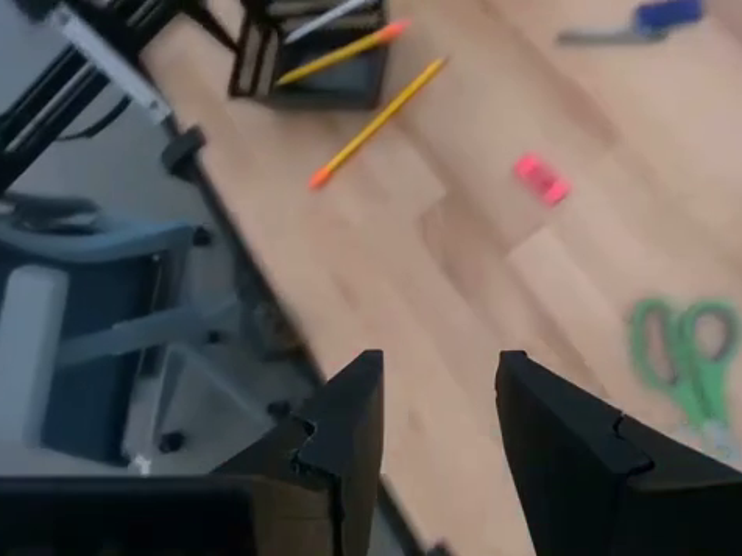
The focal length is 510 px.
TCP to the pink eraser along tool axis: 0.340 meters
